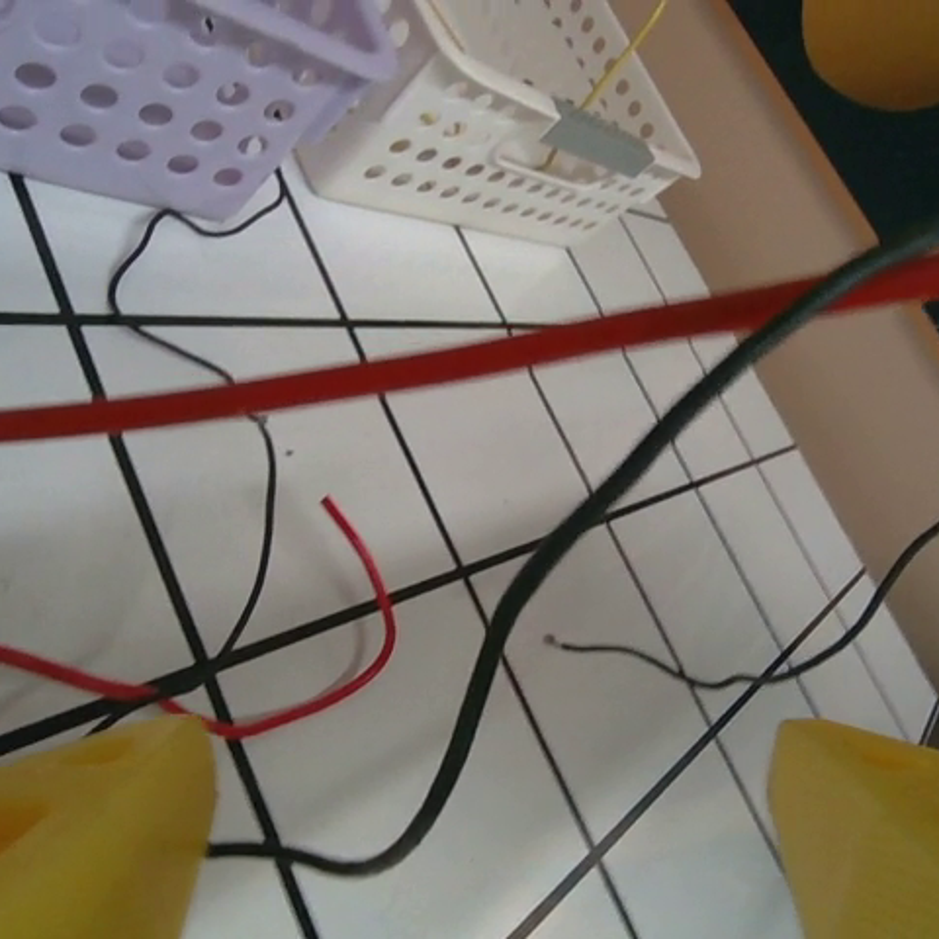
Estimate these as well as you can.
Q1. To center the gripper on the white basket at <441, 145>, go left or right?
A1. left

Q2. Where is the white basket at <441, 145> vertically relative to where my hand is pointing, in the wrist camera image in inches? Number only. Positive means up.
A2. 2

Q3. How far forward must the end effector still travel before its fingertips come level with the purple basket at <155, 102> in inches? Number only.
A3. 6

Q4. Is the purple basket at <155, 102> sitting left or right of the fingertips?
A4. left

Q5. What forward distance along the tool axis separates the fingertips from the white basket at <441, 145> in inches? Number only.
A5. 10

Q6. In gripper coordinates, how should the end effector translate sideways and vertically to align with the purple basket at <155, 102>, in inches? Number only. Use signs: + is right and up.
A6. -3, 3

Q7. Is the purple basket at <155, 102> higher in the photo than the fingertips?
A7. yes

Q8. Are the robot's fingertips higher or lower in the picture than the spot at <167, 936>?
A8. higher

